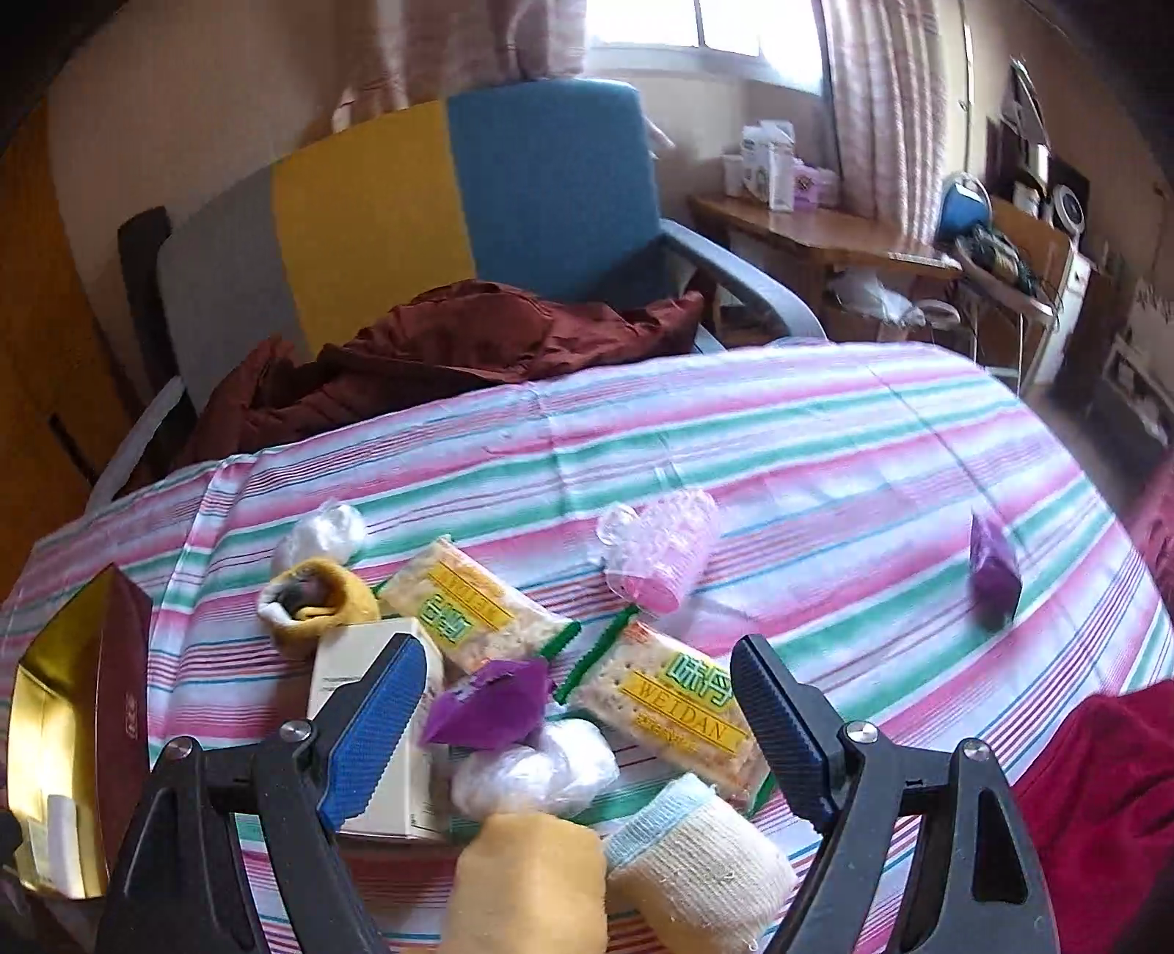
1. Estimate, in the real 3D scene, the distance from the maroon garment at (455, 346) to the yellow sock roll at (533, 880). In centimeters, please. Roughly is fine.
Measured point to point, the maroon garment at (455, 346) and the yellow sock roll at (533, 880) are 48 centimeters apart.
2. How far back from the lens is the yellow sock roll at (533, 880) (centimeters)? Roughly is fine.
In camera coordinates, the yellow sock roll at (533, 880) has a depth of 10 centimeters.
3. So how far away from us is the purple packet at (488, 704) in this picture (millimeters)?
The camera is separated from the purple packet at (488, 704) by 157 millimeters.
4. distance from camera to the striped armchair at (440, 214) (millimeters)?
From the lens, the striped armchair at (440, 214) is about 683 millimeters away.
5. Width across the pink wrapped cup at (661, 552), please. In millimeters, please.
The width of the pink wrapped cup at (661, 552) is 64 millimeters.
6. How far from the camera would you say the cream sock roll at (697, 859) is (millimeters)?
From the lens, the cream sock roll at (697, 859) is about 119 millimeters away.
